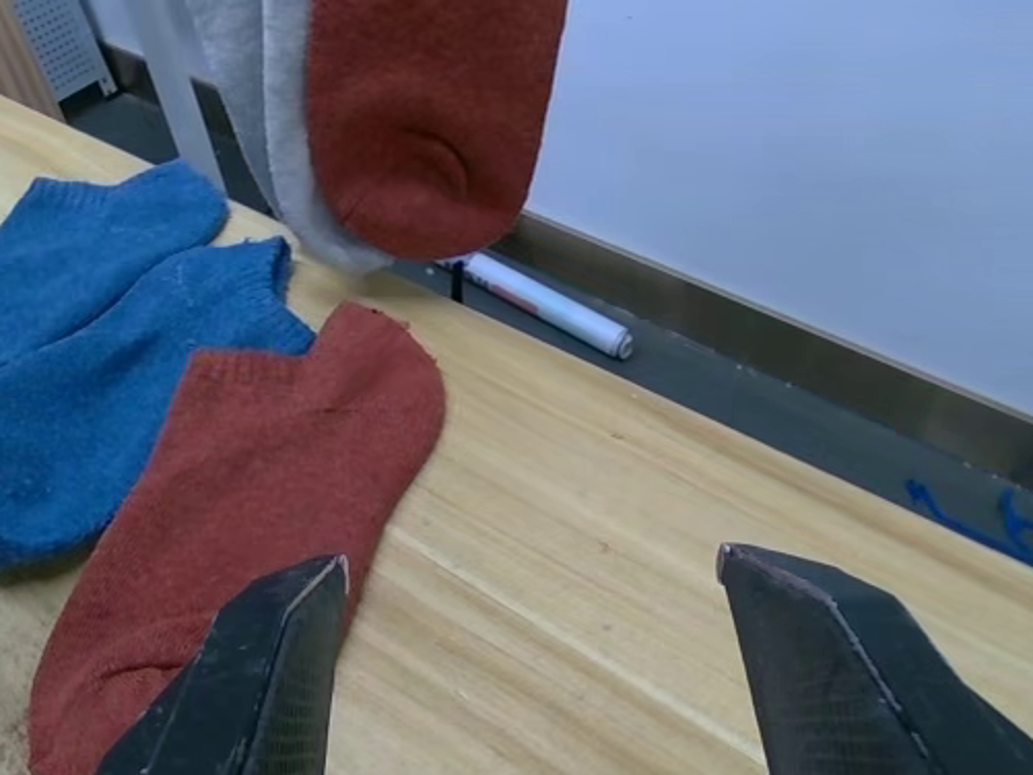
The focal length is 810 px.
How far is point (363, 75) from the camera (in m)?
0.26
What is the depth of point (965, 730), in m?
0.06
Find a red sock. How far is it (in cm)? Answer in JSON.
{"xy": [427, 91], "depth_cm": 26.4}
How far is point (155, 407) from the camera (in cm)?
29.0
